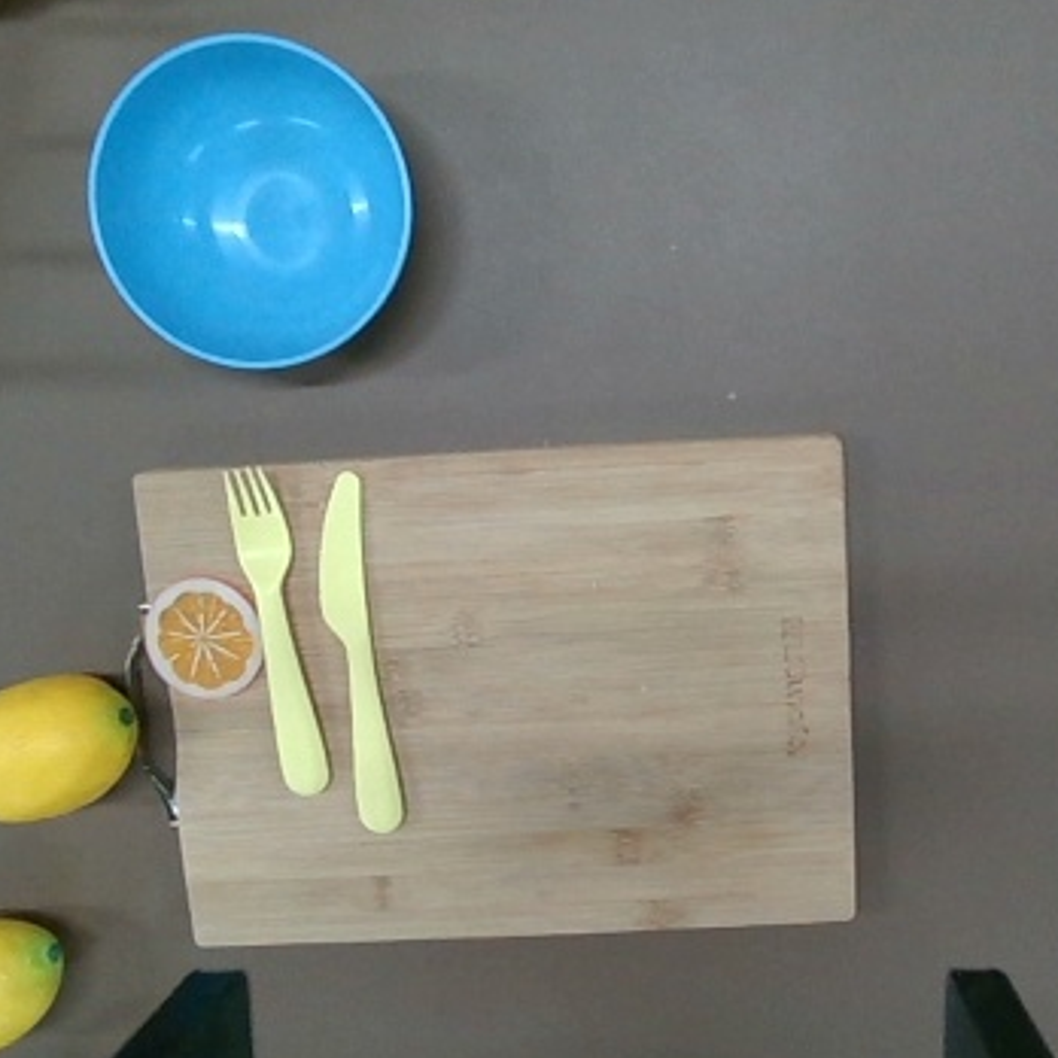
Which side of the orange at 202,627 do I nudge, left or right, so it ends up closer to the middle of the image? Answer in JSON. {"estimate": "left"}
In standard image coordinates, is the x value of the orange at 202,627 greater than half the image width? Answer in JSON. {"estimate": "no"}
